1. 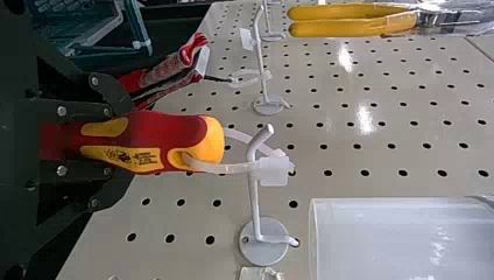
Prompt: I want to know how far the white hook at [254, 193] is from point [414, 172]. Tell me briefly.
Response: Roughly 5.8 in.

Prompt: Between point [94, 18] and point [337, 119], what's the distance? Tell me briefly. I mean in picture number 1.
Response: It comes to 16.8 in.

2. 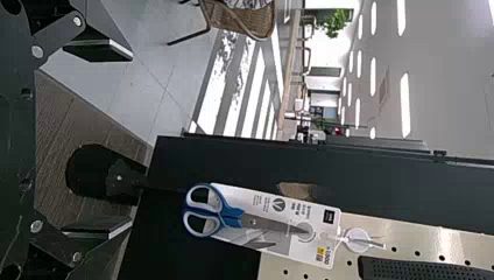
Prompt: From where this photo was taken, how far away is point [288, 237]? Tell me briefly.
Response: Roughly 12.2 in.

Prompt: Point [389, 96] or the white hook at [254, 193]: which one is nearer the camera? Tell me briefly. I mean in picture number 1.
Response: The nearer one is the white hook at [254, 193].

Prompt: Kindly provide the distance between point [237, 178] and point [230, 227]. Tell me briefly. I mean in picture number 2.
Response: That's roughly 5.1 in.

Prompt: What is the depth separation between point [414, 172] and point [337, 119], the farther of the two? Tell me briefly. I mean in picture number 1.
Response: It's 2.0 in farther away.

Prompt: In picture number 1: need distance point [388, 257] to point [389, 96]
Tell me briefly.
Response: My estimate is 9.6 in.

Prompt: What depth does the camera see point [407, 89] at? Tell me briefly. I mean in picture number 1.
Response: 10.9 in or so.

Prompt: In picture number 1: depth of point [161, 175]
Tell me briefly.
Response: I'd estimate 8.7 in.

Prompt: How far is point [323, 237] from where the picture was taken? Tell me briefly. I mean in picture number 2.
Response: It's 12.1 in away.

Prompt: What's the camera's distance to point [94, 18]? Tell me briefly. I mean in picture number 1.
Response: The depth is 16.5 in.

